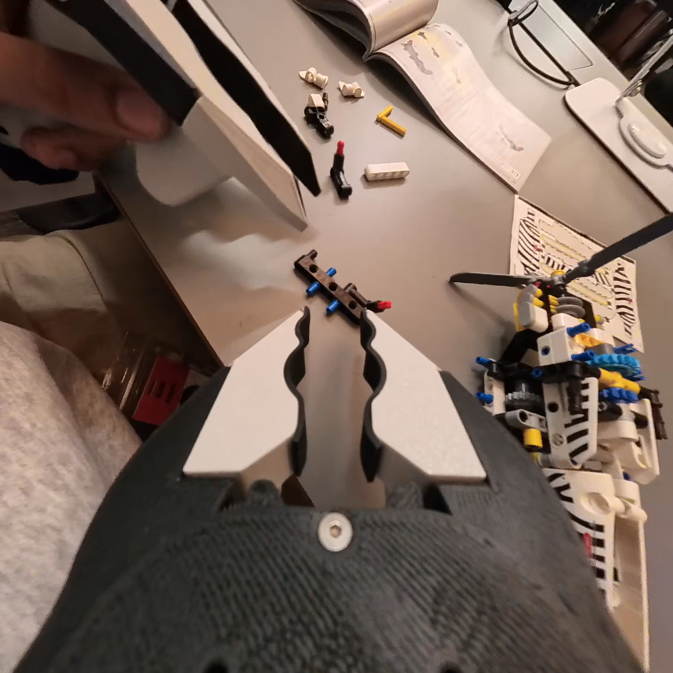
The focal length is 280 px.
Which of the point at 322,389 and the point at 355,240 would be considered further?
the point at 355,240

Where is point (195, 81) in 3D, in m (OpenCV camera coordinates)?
(-0.048, -0.088, 0.097)

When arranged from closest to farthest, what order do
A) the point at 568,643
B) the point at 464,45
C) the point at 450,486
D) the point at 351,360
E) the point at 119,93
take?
the point at 568,643
the point at 450,486
the point at 119,93
the point at 351,360
the point at 464,45

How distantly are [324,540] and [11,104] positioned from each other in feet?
0.599

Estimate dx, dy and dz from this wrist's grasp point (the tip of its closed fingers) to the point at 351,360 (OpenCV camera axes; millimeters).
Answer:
(9, 28, 13)

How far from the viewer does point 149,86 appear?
94 mm

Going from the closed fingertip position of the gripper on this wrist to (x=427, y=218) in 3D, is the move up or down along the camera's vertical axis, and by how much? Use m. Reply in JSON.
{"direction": "up", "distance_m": 0.078}

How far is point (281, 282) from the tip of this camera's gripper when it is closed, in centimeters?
4.1

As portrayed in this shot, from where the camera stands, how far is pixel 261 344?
0.343 ft

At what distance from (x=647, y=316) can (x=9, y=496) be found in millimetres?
446

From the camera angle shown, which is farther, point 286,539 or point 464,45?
point 464,45

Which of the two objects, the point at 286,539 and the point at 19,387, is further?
the point at 19,387

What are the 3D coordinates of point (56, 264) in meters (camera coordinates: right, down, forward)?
(-0.214, -0.055, 0.216)

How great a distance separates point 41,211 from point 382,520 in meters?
1.083

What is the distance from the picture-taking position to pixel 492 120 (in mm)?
295

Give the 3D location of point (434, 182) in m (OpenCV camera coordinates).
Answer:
(0.083, -0.131, 0.240)

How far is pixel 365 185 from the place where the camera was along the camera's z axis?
215mm

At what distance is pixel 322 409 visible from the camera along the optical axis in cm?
15.2

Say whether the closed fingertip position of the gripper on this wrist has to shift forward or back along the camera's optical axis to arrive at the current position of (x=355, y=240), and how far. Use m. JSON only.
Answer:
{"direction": "forward", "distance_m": 0.043}

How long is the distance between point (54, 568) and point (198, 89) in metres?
0.171

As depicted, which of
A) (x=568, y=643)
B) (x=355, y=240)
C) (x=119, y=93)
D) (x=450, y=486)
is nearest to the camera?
(x=568, y=643)

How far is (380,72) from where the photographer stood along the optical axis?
26.9 centimetres

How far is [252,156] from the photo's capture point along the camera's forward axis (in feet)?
0.381

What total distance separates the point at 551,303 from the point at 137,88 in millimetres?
230

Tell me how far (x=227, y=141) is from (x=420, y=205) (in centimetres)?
16.3

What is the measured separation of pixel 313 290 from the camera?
16.7 cm

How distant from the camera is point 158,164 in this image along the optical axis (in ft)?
0.411
